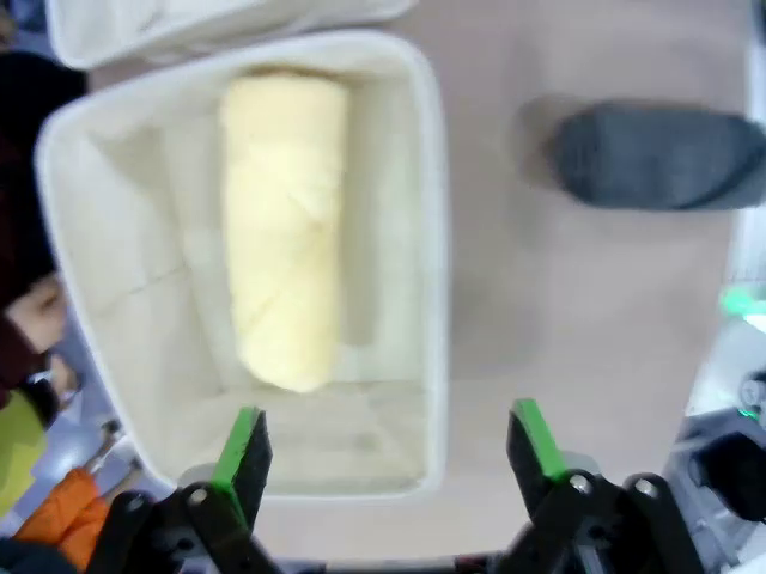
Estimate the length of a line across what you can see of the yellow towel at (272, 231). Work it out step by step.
Physical size ≈ 8.0 cm
Endpoints: (223, 229), (340, 234)
Apparent size = √((340 − 223)² + (234 − 229)²) = 117 px
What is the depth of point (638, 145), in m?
0.23
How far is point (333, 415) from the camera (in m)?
0.36
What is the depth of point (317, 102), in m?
0.24
